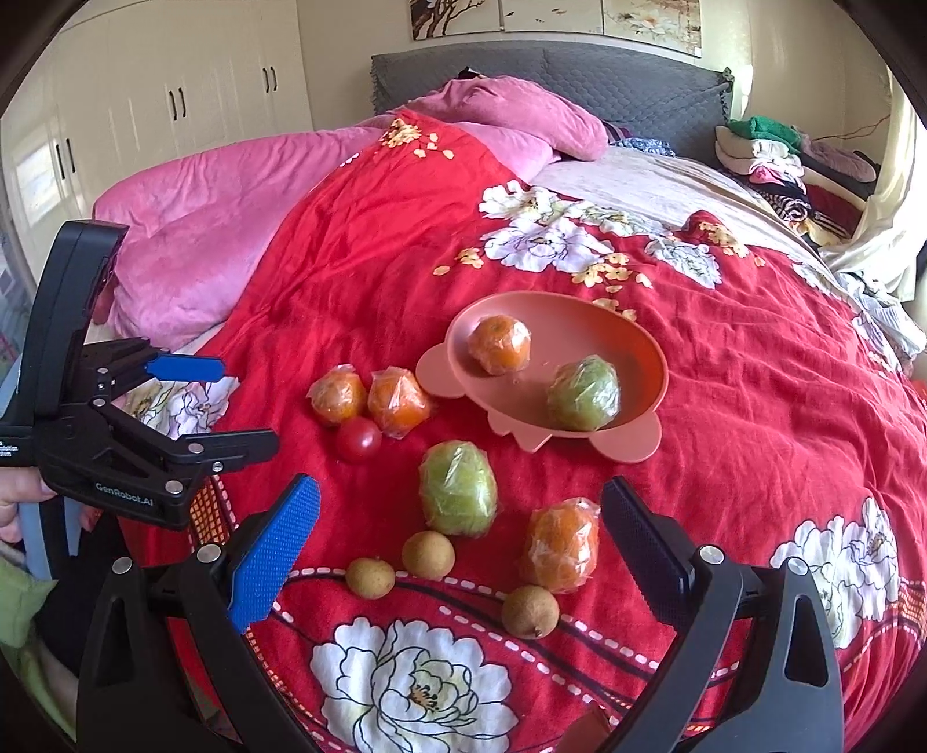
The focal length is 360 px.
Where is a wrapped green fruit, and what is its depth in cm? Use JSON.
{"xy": [584, 394], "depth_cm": 18.6}
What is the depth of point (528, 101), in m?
0.71
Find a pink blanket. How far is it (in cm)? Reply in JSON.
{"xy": [221, 209], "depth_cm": 33.6}
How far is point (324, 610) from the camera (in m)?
0.14
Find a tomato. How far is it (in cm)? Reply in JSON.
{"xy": [360, 439], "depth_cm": 20.6}
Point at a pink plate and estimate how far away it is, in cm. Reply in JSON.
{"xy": [580, 302], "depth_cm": 27.1}
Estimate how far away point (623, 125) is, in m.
1.37
